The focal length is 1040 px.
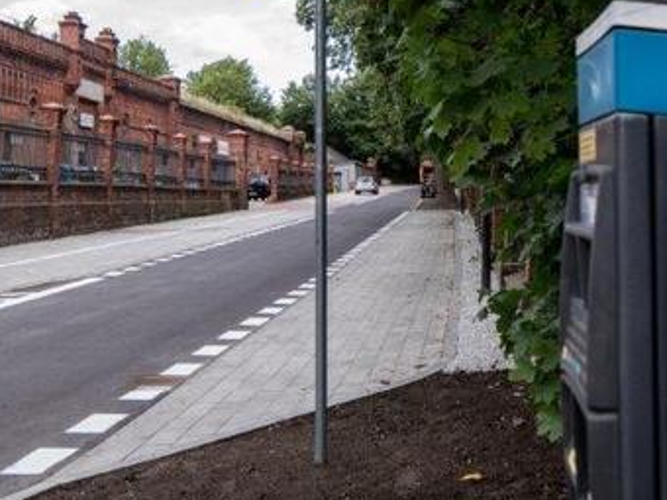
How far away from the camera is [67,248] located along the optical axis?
26118mm

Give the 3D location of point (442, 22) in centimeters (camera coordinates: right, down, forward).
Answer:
(48, -101, 458)

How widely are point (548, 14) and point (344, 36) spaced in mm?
21832

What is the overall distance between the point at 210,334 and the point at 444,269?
322 inches

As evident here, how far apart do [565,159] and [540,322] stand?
0.74m

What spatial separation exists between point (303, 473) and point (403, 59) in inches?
92.4

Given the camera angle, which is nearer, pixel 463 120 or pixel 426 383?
pixel 463 120

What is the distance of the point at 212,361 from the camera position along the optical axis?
33.8ft

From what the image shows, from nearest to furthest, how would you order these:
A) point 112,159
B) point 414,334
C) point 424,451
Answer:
point 424,451
point 414,334
point 112,159

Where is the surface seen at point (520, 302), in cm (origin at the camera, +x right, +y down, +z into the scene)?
(89, 25, 492)

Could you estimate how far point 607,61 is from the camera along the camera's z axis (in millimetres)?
1976

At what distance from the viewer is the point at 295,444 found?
659 centimetres

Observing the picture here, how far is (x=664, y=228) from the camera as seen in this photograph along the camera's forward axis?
75.1 inches

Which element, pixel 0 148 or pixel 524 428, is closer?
pixel 524 428

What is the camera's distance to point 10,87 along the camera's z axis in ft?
132

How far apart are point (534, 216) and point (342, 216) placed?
39.6 metres

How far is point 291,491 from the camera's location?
18.5 ft

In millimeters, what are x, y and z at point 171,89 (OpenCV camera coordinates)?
(-8667, -8701, 57208)

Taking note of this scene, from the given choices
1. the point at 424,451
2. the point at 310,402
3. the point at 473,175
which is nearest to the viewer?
the point at 473,175

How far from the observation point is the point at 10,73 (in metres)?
40.0

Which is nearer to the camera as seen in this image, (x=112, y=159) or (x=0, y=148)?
(x=0, y=148)

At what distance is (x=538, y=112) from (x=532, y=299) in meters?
1.00

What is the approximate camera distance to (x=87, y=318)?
1357cm
